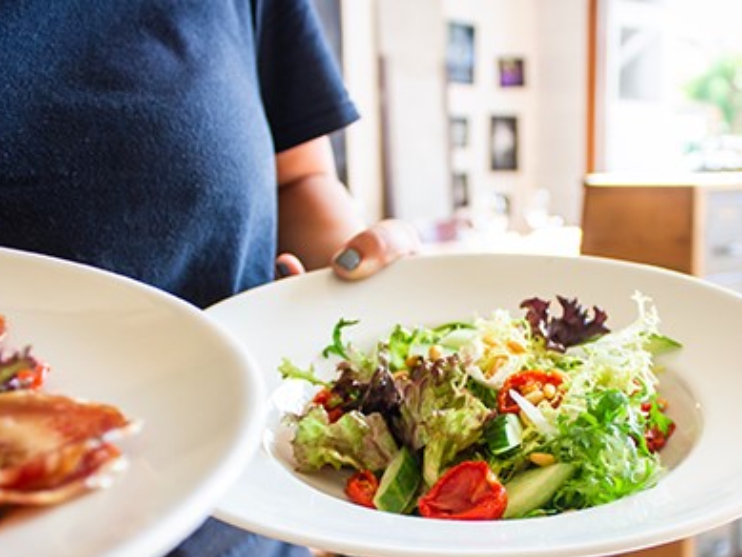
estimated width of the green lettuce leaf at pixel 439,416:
4 cm
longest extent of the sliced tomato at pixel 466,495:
4 cm
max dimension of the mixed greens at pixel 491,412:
18 cm
